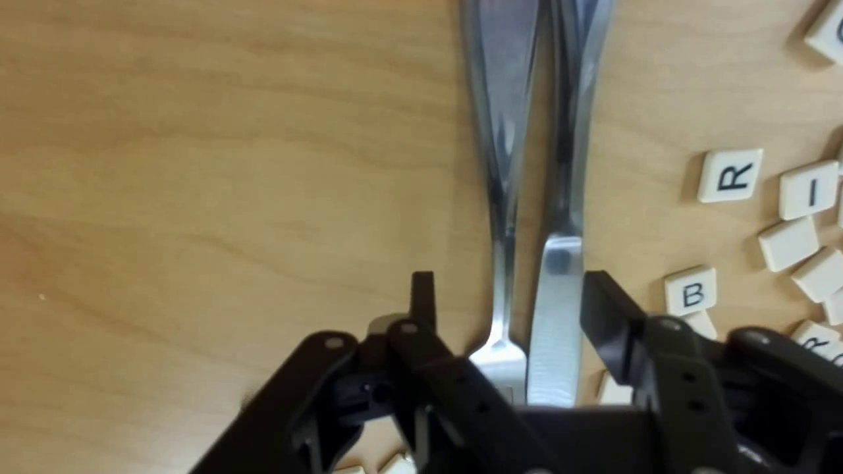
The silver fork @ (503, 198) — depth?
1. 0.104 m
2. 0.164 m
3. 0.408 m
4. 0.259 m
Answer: 2
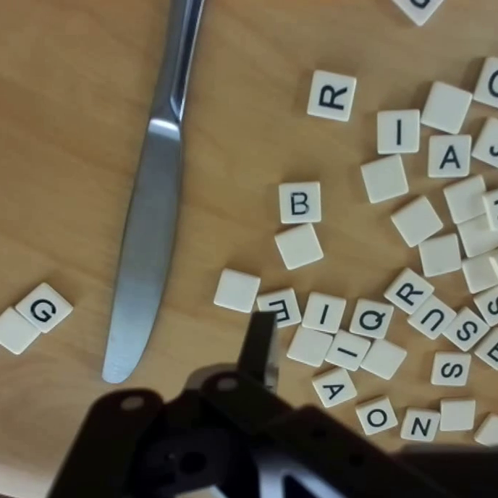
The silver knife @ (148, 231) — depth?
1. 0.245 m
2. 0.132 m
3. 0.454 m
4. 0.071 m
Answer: 1
